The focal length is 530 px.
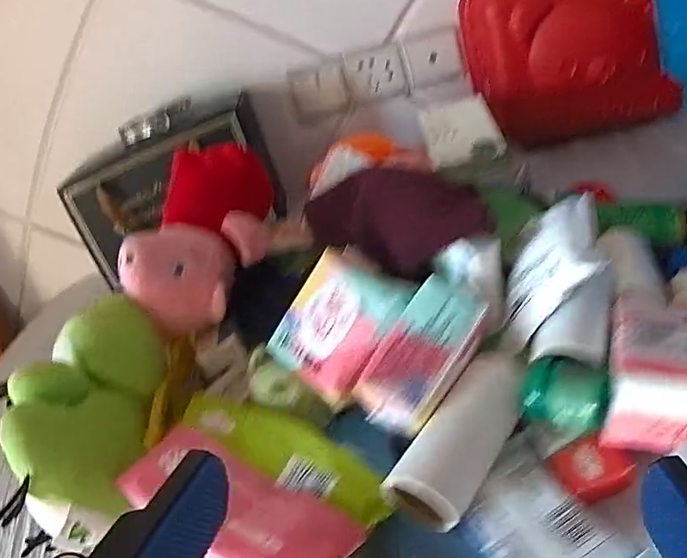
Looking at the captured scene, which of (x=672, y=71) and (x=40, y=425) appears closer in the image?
(x=40, y=425)

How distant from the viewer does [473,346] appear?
0.301 metres

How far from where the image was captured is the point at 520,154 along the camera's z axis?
25.96 inches

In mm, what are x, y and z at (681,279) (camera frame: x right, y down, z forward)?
(242, -2, 327)

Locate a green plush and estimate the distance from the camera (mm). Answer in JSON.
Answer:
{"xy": [83, 390], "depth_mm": 357}

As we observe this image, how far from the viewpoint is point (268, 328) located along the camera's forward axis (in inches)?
16.81

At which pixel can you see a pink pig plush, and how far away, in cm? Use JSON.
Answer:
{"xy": [178, 270], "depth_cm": 43.0}

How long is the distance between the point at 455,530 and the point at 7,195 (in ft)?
2.696

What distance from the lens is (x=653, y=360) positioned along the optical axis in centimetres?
24.5

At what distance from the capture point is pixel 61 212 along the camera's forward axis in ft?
2.515

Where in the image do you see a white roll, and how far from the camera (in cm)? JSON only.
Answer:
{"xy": [462, 446], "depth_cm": 26.8}

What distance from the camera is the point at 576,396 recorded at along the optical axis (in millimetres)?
264

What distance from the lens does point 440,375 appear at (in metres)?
0.281

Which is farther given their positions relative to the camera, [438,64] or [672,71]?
[438,64]

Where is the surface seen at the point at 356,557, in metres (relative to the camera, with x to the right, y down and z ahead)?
(0.003, 0.153, 0.265)

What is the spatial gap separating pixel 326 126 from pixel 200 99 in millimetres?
189

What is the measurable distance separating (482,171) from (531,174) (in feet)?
0.514

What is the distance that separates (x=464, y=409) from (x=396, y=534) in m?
0.082

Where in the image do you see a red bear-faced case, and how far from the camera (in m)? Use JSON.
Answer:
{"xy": [561, 42], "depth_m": 0.558}

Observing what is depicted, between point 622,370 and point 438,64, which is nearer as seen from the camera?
point 622,370

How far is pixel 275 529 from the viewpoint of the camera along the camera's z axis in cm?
26.1

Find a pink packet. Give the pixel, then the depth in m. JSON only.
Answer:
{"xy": [260, 528], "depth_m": 0.262}
